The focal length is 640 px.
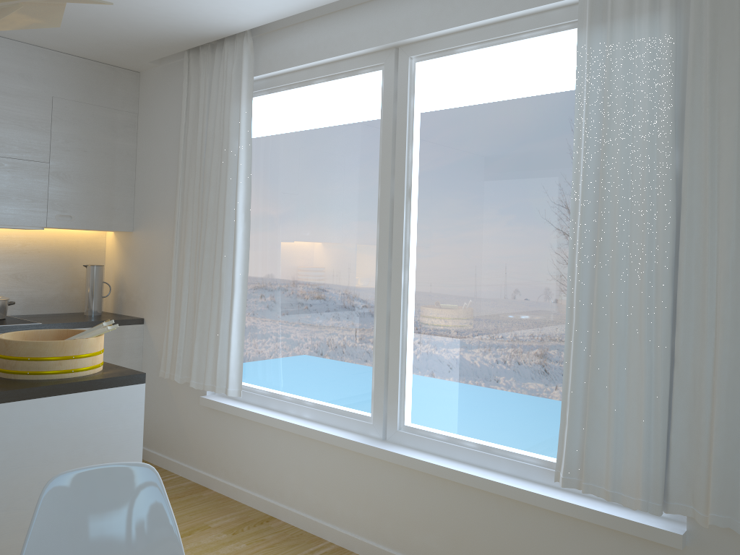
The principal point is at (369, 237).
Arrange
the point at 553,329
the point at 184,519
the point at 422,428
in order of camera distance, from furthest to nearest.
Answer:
the point at 184,519 > the point at 422,428 > the point at 553,329

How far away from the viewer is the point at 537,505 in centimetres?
245

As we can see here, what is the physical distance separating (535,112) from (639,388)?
3.87 ft

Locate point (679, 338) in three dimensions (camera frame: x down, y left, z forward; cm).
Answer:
(33, -102, 210)

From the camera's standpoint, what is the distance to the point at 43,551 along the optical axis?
4.77ft

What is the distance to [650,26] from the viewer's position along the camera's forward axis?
7.29 feet

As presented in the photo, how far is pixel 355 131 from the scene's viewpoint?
11.0 ft

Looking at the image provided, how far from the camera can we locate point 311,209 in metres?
3.53

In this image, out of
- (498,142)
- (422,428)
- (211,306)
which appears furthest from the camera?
(211,306)

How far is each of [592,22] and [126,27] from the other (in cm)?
262

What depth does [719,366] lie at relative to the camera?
2.01 metres

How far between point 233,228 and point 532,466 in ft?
6.91

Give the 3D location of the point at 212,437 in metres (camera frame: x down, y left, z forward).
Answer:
(1.21, 0.96, 3.87)

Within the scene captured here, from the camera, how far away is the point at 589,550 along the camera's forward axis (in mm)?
2359

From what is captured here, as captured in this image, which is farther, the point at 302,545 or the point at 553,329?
the point at 302,545

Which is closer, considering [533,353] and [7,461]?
[7,461]

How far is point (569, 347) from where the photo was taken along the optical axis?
2.41 metres

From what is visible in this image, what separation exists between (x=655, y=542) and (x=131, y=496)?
5.74 ft

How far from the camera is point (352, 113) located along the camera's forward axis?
3.36 m

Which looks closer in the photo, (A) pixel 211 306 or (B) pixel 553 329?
(B) pixel 553 329

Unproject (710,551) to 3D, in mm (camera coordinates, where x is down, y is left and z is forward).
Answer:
(1033, -1117, 2101)

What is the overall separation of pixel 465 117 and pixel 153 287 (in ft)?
8.43

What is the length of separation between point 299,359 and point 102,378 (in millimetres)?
1336
